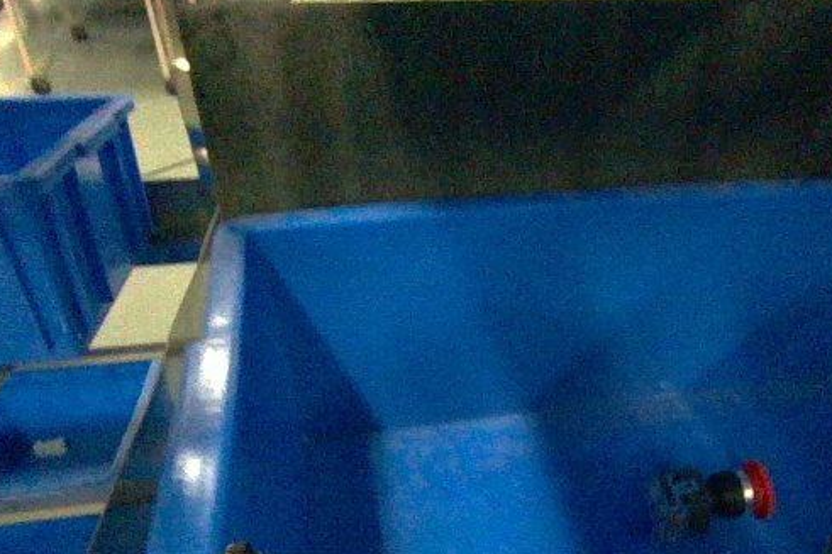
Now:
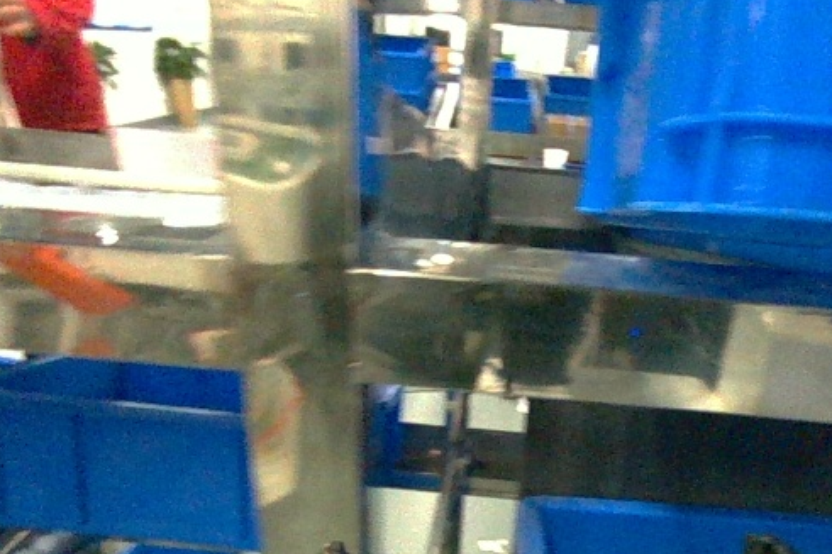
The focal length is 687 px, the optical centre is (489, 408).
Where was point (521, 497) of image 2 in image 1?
[220, 222]
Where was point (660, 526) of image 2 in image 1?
[416, 230]
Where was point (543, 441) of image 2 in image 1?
[228, 132]
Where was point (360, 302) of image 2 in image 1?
out of view
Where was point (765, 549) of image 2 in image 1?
on the gripper
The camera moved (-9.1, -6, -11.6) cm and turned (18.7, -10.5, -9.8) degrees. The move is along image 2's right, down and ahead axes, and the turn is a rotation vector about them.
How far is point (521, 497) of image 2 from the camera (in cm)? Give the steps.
In image 1: (220, 222)
Lens distortion: small
Corrected for the turn = (220, 222) rotated by (-18.7, 10.5, 9.8) degrees = (379, 425)
Shift in x = 379 - 521 = -142 px
Pixels from centre = 379 - 489 = -110 px
Depth = (focal length * move right - pixels from centre * move ahead) / shift = (687 * (-9.1) - (-110) * (-11.6)) / (-142) = (-6251.7 - 1276) / (-142) = -7527.7 / (-142) = 53.0 cm
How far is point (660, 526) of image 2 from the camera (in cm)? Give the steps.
In image 1: (416, 230)
Lens distortion: small
Corrected for the turn = (416, 230) rotated by (-18.7, 10.5, 9.8) degrees = (555, 459)
Shift in x = 555 - 660 = -105 px
Pixels from centre = 555 - 489 = 66 px
Depth = (focal length * move right - pixels from centre * move ahead) / shift = (687 * (-9.1) - 66 * (-11.6)) / (-105) = (-6251.7 - (-765.6)) / (-105) = -5486.1 / (-105) = 52.2 cm
